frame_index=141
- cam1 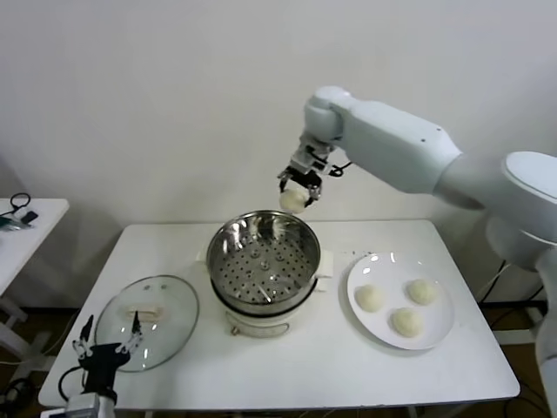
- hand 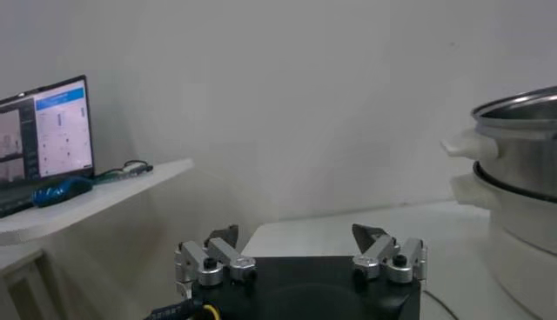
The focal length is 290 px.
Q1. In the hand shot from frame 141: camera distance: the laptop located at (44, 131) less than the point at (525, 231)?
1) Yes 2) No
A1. 2

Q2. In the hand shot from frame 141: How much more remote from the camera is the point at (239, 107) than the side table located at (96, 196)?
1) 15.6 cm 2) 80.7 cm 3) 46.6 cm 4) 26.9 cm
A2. 4

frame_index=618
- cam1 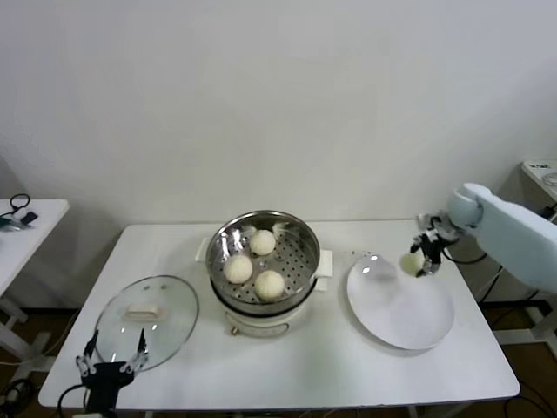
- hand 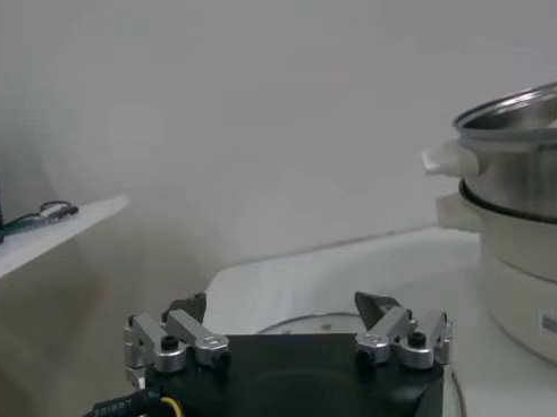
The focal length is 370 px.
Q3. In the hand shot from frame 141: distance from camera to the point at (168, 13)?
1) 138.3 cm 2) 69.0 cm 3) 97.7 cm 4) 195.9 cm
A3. 2

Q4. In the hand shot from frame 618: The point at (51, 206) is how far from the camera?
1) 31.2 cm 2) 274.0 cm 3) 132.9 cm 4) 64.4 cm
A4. 4

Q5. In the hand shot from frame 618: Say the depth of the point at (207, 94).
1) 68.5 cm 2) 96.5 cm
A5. 1

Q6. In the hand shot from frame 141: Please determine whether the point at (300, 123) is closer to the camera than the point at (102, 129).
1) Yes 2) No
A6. 1

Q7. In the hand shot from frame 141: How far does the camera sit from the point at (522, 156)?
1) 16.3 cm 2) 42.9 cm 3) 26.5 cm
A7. 3

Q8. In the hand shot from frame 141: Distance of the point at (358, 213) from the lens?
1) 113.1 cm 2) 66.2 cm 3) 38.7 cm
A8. 2

